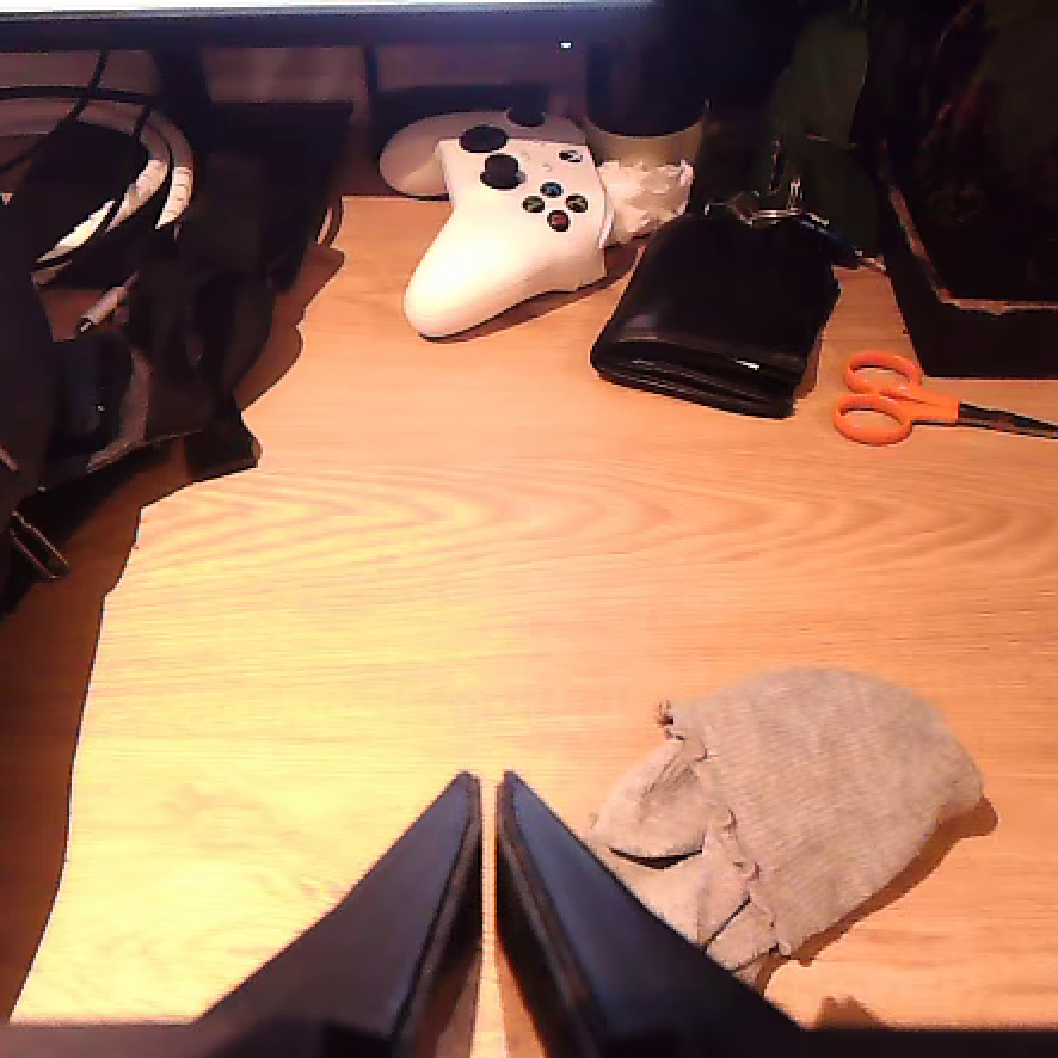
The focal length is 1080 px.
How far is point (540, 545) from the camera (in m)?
0.430
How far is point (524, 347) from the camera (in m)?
0.506
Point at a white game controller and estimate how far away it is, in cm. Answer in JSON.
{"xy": [517, 228], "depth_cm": 49.5}
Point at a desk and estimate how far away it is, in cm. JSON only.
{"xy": [404, 598], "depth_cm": 41.9}
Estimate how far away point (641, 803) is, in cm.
32.4
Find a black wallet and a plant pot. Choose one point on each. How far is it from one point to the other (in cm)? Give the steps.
Black wallet: at (717, 309), depth ≈ 47.2 cm
Plant pot: at (1052, 266), depth ≈ 44.9 cm
Offset in the image plane ≈ 13.3 cm
Depth offset = 47.2 - 44.9 = 2.3 cm
Total distance = √(offset in the image plane² + depth offset²) = √(13.3² + 2.3²) = 13.5 cm
